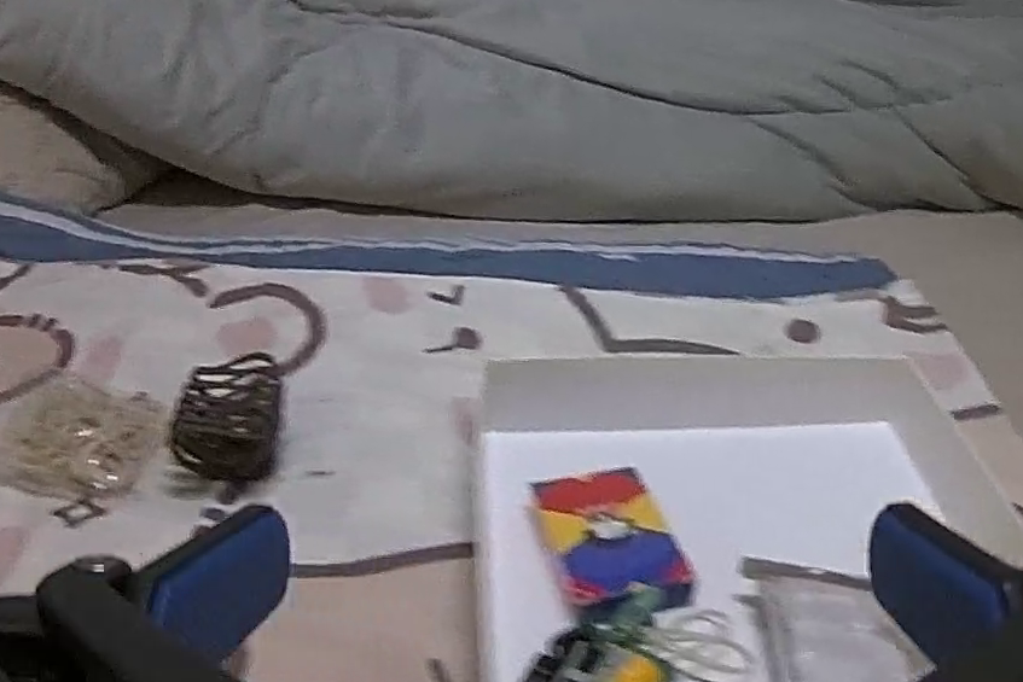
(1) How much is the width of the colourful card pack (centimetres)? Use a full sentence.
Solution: The physical width of the colourful card pack comes out to 6.0 cm.
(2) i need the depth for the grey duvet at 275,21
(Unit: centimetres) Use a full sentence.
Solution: In this image, the depth of the grey duvet is roughly 80.7 cm.
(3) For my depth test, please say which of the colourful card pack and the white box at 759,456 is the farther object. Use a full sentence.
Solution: Given the colourful card pack and the white box at 759,456, the farther one from the lens is the white box.
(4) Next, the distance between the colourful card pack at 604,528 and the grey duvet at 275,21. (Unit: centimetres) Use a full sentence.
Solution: Taking depth into account, the colourful card pack at 604,528 and the grey duvet at 275,21 are 61.0 cm apart.
